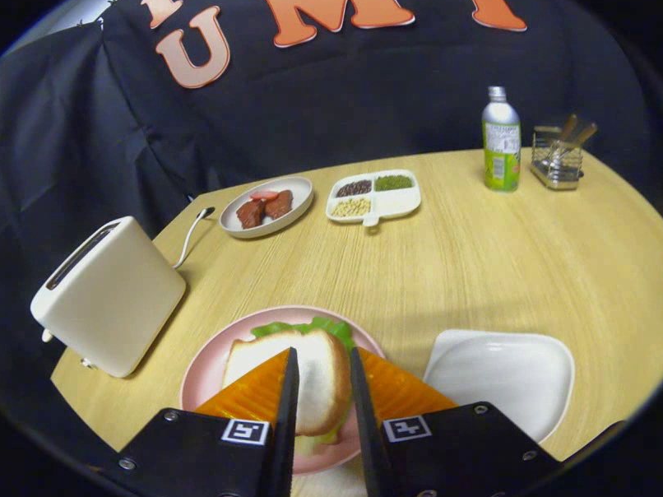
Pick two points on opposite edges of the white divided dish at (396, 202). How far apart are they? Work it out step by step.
Real size: about 16.5 cm
Edge pixels: (326, 207), (420, 190)
Size in the image = sqrt((420 - 326)^2 + (207 - 190)^2) = 96 px
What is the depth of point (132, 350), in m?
0.272
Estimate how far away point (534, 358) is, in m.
0.162
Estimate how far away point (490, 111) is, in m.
0.297
